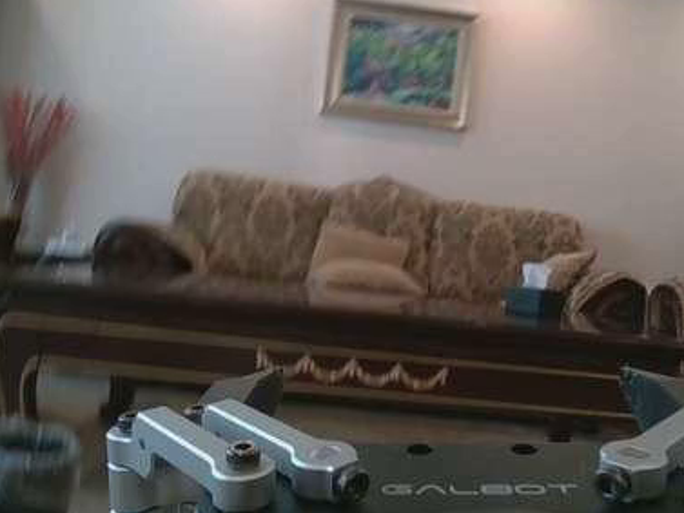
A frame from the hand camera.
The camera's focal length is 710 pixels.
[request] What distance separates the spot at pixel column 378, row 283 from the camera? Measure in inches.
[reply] 115.5 inches.
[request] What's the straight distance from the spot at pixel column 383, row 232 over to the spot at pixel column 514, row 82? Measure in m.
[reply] 1.158 metres.
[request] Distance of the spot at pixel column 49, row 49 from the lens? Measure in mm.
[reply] 3897 millimetres.
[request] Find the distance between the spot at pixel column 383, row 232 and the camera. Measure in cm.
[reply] 354.3 centimetres.
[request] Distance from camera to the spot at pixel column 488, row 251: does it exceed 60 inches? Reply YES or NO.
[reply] YES.
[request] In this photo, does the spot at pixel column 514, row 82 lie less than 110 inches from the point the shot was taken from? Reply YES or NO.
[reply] NO.
